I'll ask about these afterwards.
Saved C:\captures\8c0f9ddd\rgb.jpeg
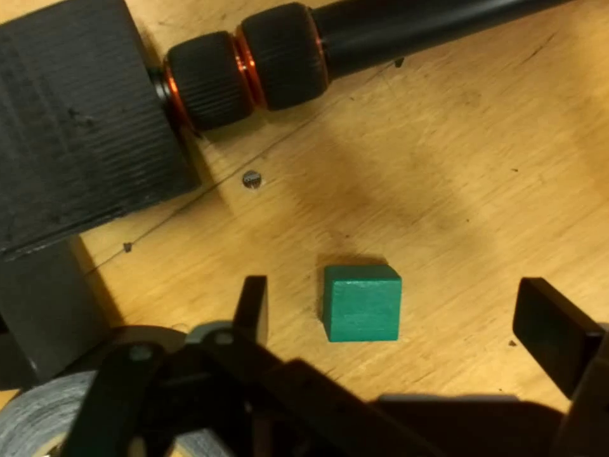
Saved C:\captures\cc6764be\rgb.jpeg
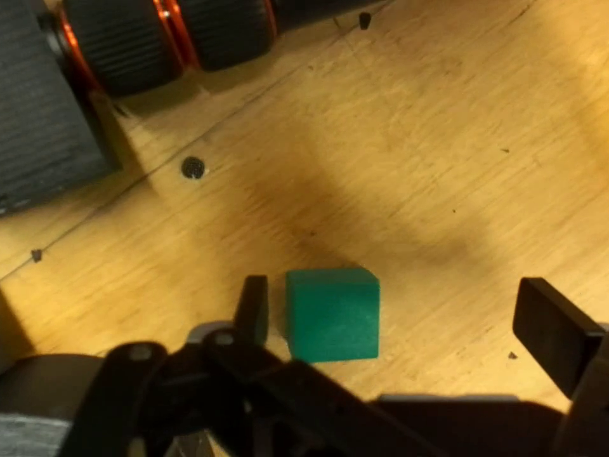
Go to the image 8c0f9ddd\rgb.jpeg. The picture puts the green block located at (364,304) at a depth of 0.22 m.
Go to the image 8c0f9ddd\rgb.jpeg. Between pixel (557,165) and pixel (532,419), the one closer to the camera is pixel (532,419).
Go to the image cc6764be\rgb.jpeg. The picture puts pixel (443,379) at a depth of 0.21 m.
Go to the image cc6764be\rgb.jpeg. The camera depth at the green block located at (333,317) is 0.18 m.
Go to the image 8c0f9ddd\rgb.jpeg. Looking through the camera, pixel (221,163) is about 0.22 m away.
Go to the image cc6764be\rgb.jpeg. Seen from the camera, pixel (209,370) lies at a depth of 0.11 m.
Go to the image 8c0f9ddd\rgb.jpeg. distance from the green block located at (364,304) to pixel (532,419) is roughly 0.13 m
